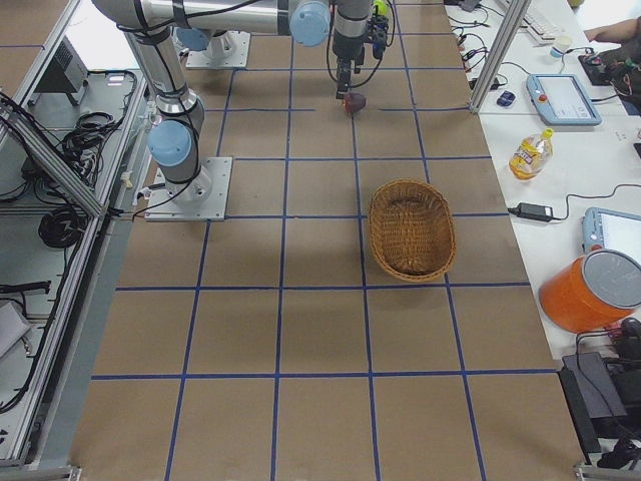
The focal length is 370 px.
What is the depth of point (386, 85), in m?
1.491
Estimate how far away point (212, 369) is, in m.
0.954
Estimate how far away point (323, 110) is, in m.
1.414
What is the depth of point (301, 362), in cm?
96.1
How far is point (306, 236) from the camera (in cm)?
114.5
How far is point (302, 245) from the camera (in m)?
1.130
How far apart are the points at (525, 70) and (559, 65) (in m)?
0.168
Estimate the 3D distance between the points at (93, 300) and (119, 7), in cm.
162.6
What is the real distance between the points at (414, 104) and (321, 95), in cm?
36.4
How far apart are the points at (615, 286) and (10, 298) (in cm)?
232.7
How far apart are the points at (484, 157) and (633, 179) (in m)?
0.571
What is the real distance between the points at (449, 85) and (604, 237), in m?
0.786
